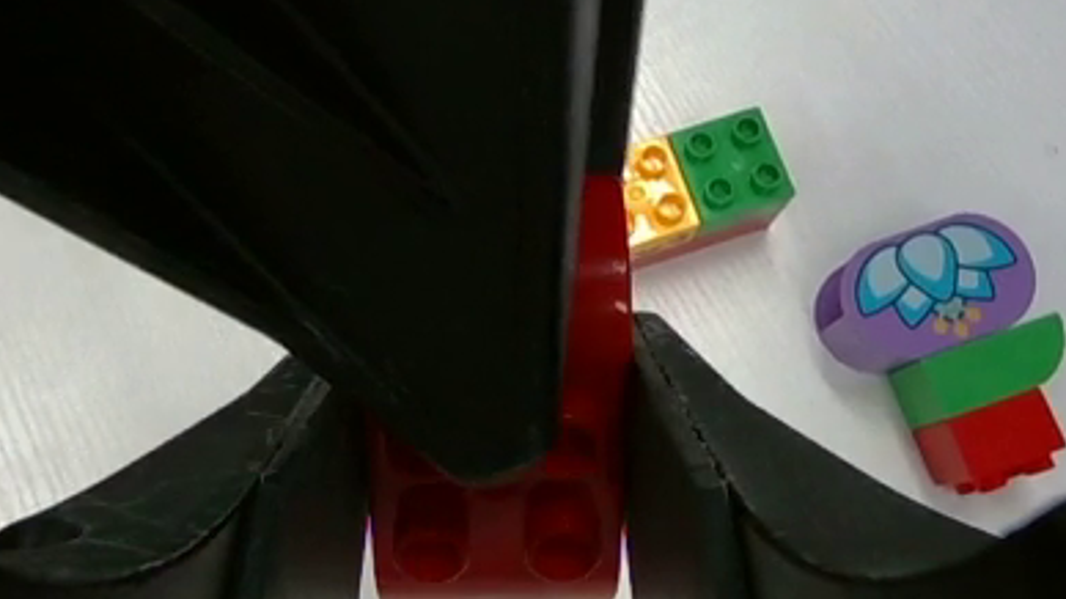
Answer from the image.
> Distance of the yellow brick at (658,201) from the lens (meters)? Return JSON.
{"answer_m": 0.333}
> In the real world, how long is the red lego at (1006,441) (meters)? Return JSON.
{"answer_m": 0.040}
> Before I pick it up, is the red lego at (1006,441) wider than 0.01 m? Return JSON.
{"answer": true}
